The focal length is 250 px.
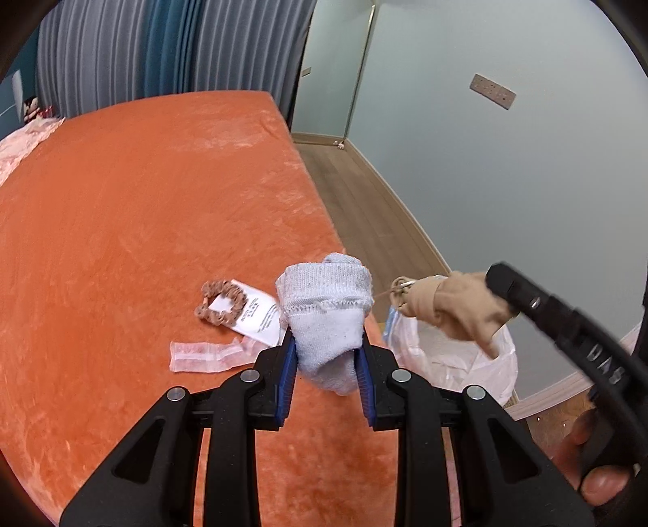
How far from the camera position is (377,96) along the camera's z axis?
1.491m

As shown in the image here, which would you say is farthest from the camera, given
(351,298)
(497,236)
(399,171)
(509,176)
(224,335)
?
(399,171)

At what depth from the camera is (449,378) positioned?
1.557 ft

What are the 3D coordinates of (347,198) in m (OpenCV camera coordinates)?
(0.135, -0.391, 1.467)

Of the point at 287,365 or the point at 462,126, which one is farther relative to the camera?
the point at 462,126

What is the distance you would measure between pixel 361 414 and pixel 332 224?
1.199ft

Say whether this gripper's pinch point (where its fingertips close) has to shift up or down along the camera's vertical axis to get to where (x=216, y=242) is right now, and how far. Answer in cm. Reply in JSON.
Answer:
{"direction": "up", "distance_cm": 7.0}

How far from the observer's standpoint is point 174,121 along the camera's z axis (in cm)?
70.1

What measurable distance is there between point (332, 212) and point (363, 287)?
1.255 meters

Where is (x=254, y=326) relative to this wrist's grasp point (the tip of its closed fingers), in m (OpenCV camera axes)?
(-0.087, 0.043, 0.164)

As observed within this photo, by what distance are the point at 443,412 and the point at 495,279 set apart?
97 mm

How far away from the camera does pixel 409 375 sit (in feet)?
0.250

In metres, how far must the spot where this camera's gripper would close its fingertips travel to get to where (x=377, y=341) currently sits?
0.248

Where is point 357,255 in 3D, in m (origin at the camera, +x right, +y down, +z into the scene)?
(0.150, -0.037, 1.166)

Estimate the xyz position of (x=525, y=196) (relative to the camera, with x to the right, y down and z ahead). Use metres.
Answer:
(0.792, -0.263, 0.722)

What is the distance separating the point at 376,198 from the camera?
1.548 metres

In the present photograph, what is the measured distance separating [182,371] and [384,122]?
1.758 m

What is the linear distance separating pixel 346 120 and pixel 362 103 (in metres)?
0.265

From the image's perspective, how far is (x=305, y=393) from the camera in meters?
0.269

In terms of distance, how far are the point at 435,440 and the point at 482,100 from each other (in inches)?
50.36

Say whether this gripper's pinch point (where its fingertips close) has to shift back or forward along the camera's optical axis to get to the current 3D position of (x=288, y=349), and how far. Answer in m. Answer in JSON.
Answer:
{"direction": "back", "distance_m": 0.035}

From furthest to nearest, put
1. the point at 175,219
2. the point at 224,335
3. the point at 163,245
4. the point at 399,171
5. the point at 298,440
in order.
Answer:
the point at 399,171, the point at 175,219, the point at 163,245, the point at 224,335, the point at 298,440

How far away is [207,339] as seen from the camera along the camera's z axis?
0.286 m

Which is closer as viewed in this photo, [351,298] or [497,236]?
[351,298]

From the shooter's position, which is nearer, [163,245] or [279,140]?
[163,245]

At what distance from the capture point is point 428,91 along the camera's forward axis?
3.494 ft

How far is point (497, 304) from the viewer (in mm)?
119
